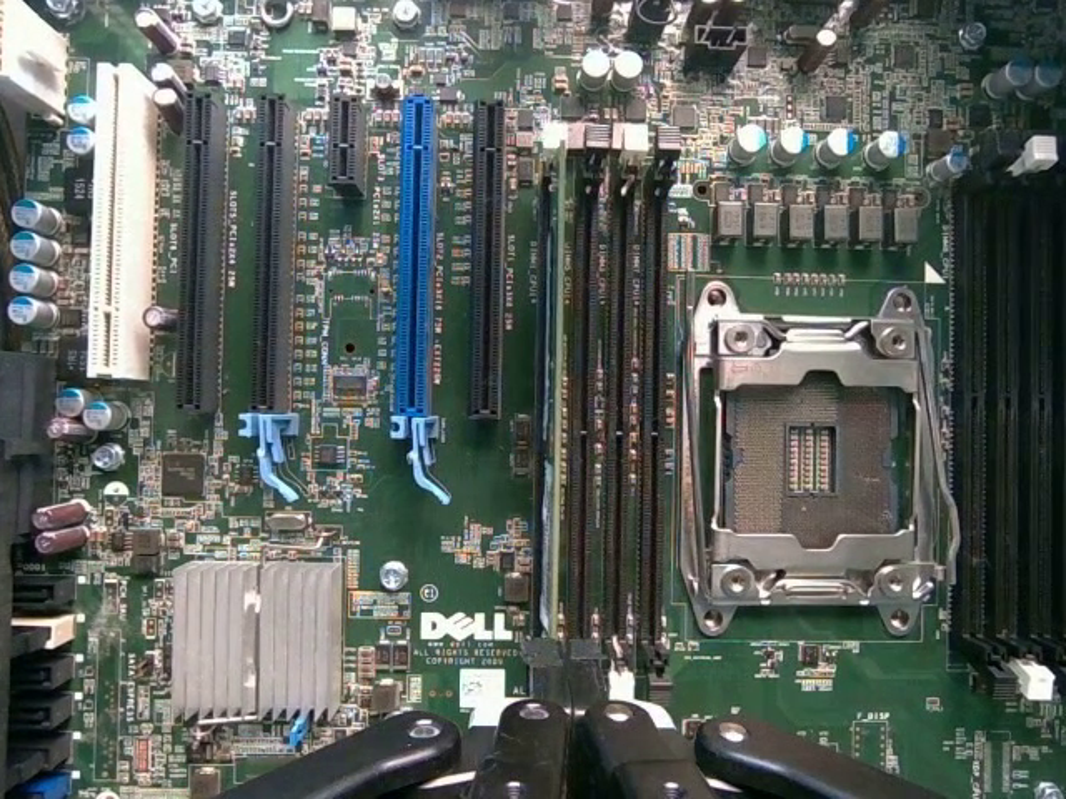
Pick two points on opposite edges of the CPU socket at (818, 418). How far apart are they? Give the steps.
True span ≈ 8.4 cm
Endpoints: (818, 318), (818, 605)
Span in pixels = 605 - 318 = 287 px
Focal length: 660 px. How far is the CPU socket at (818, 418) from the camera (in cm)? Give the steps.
Depth = focal length · true span / span in pixels = 660 · 8.4 / 287 = 19.3 cm
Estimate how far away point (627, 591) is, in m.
0.192
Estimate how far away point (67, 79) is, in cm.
19.2
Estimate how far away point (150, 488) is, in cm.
19.1
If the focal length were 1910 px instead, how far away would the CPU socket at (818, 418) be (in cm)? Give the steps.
Depth = focal length · true span / span in pixels = 1910 · 8.4 / 287 = 55.9 cm
